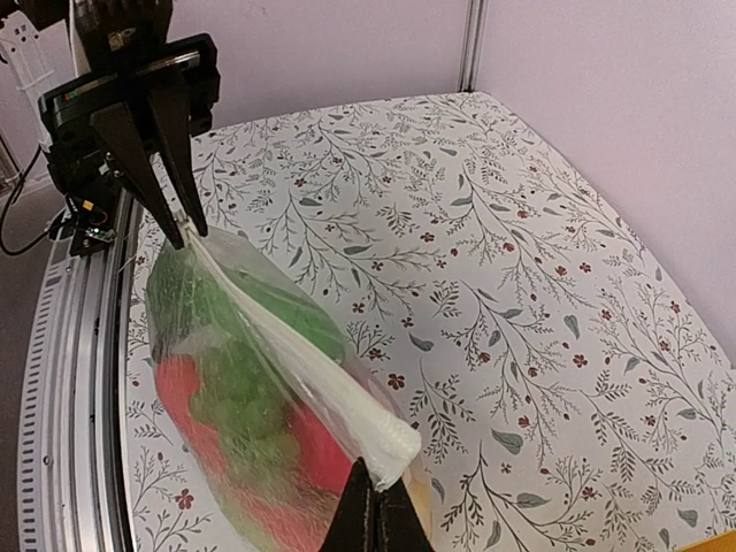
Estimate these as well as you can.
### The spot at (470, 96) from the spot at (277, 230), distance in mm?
Looks like 542 mm.

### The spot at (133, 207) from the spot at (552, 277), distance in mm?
Looks like 608 mm.

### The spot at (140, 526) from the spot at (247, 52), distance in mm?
Looks like 742 mm.

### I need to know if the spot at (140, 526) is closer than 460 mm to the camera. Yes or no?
yes

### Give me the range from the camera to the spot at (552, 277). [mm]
It's roughly 446 mm from the lens.

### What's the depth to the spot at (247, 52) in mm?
Somewhere near 632 mm.

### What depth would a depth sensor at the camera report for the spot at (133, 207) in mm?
The spot at (133, 207) sits about 531 mm away.

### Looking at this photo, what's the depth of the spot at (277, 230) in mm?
Depth: 494 mm.

